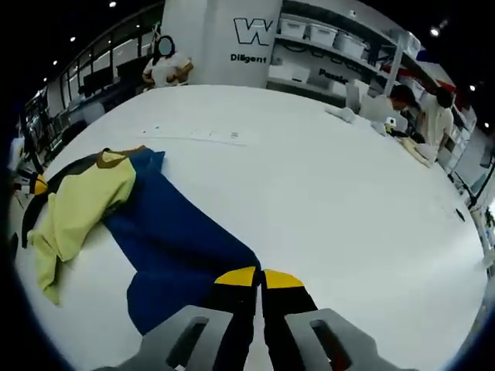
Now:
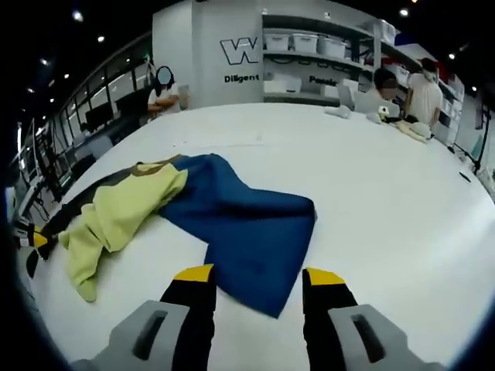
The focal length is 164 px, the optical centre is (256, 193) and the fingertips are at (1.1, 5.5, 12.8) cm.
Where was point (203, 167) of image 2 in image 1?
[150, 173]
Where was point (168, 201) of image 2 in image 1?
[114, 211]
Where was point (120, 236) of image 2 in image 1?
[69, 244]
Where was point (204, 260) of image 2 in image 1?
[127, 290]
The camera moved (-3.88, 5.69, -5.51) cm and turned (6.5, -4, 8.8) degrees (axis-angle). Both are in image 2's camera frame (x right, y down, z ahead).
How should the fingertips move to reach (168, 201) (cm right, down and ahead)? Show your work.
Match in image 1: (114, 211)
Lens distortion: too large to triangulate
Depth: about 21.3 cm
Right of the camera: about -12.7 cm
Down from the camera: about 1.1 cm
Offset = (right, down, depth) - fingertips = (-12.7, 1.1, 21.3) - (1.1, 5.5, 12.8) = (-13.8, -4.4, 8.5) cm
Is that point where the fingertips would close? no
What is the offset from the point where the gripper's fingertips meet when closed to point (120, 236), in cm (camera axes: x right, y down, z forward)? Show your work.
Match in image 1: (69, 244)
Lens distortion: too large to triangulate
Depth: about 15.8 cm
Right of the camera: about -18.4 cm
Down from the camera: about 5.7 cm
Offset = (right, down, depth) - fingertips = (-18.4, 5.7, 15.8) - (1.1, 5.5, 12.8) = (-19.5, 0.2, 3.0) cm
Is that point where the fingertips would close? no
